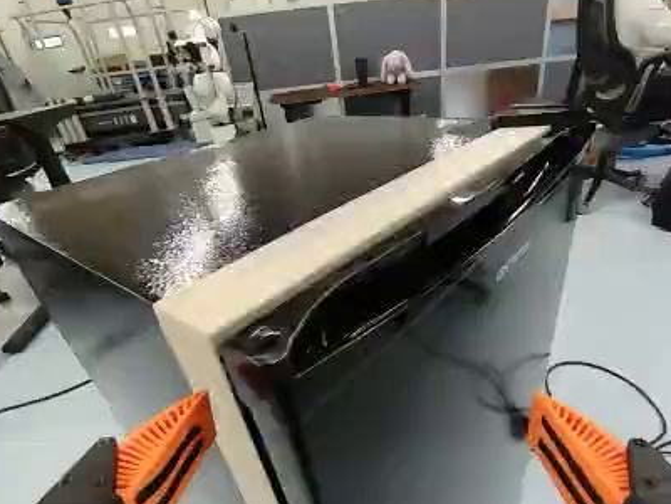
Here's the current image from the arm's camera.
Weighing point (x=490, y=148) against the fridge @ (x=406, y=486) for camera distance, the nearer is the fridge @ (x=406, y=486).
The estimated depth of point (x=670, y=56) from the camera is 72.4 in.
Point (x=562, y=368) appears at a camera distance of 45.7 in.
The distance from the camera to point (x=584, y=234) is 78.5 in.
As for point (x=522, y=353) and point (x=460, y=172), the farther away is point (x=522, y=353).
The estimated depth of point (x=151, y=328) from the camera is 8.5 in.
